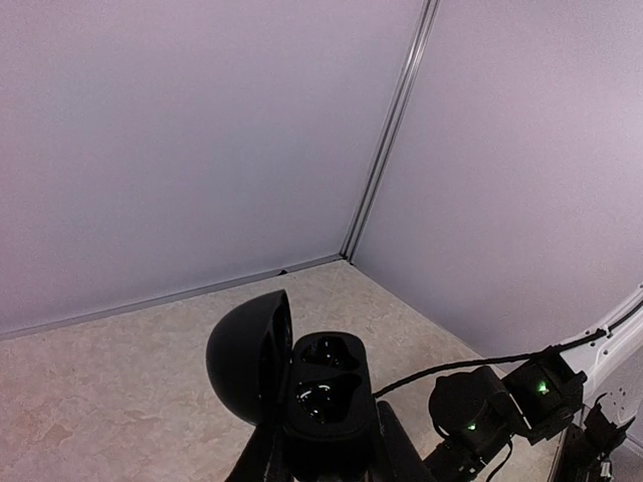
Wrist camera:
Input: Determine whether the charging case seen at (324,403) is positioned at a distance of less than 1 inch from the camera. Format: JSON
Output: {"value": false}
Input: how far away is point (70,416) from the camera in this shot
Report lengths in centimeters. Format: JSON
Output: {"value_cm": 33.9}
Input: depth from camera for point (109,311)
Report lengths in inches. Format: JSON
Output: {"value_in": 21.2}
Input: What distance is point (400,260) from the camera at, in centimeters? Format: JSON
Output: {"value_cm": 94.5}
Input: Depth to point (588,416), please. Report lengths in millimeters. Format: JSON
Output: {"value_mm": 461}
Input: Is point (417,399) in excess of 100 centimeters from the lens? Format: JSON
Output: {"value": false}
